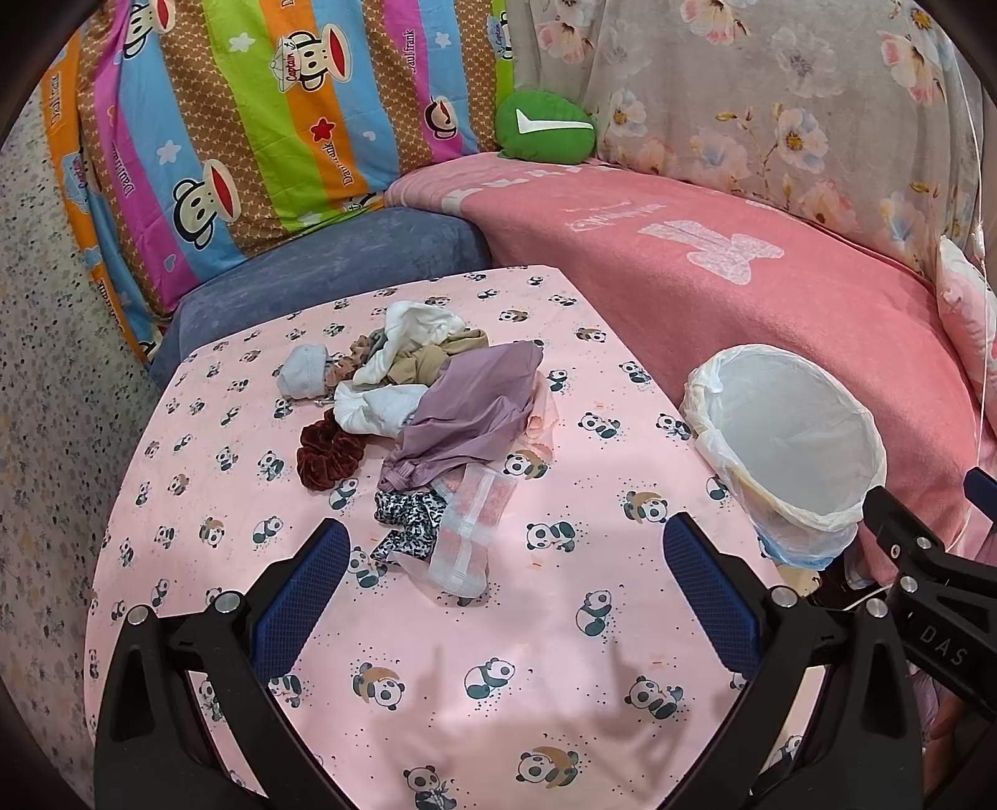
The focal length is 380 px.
Question: Tell which is farther away: the mauve garment or the green cushion. Answer in a sentence.
Answer: The green cushion is the more distant one.

Question: Please determine how far apart the mauve garment near 479,403 and the dark red scrunchie near 330,453 are. Tell me briefly.
Answer: Around 0.14 metres.

Question: The dark red scrunchie is how far from the camera? Tell me briefly.
Answer: Approximately 0.30 metres.

